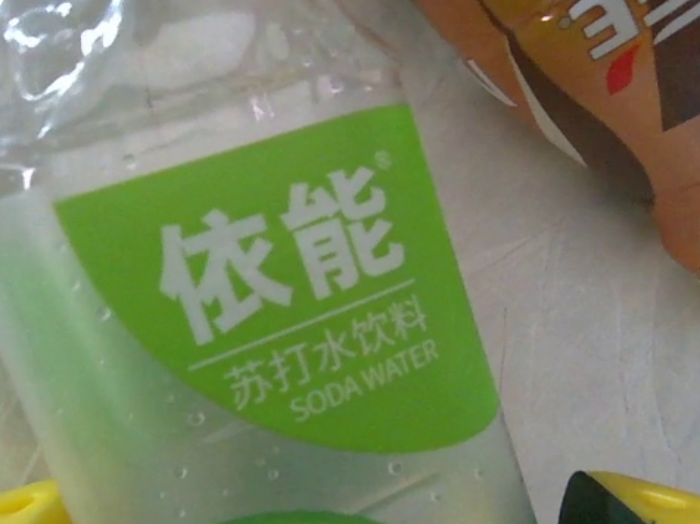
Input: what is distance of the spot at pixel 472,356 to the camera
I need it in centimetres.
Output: 7.1 centimetres.
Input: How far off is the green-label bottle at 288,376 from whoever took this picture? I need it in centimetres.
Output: 6.0 centimetres.
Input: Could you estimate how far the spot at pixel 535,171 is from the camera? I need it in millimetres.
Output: 137 millimetres.
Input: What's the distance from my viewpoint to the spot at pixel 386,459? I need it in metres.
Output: 0.064 metres.
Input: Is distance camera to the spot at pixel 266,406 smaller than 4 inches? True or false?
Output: True.
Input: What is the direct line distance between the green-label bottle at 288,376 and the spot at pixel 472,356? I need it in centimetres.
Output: 2.4 centimetres.
